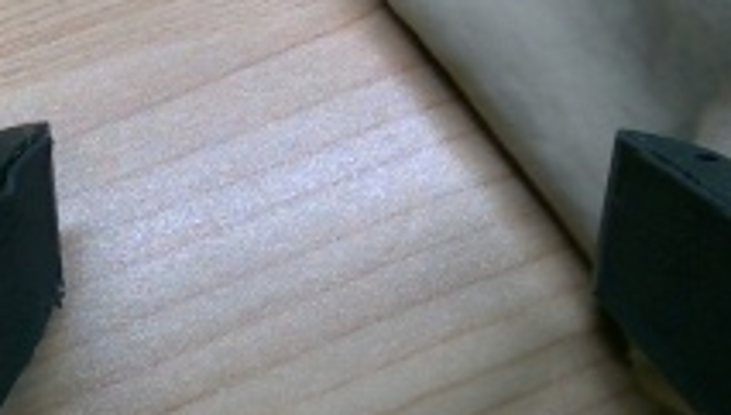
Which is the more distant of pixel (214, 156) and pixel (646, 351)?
Of the two, pixel (214, 156) and pixel (646, 351), the farther is pixel (214, 156).
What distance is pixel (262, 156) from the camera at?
Along the camera's viewing axis, pixel (262, 156) is 4.5 inches out.
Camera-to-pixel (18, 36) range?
The distance from the camera to pixel (18, 36) is 4.5 inches.
